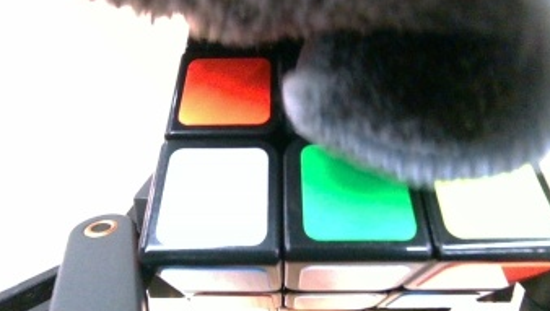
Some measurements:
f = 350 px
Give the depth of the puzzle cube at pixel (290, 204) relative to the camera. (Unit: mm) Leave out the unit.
63
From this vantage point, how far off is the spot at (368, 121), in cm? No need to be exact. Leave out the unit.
7
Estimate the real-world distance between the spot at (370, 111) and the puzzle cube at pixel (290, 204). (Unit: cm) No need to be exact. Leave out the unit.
3
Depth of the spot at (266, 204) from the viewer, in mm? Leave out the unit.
63
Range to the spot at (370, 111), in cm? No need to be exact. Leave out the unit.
7
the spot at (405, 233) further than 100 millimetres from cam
No
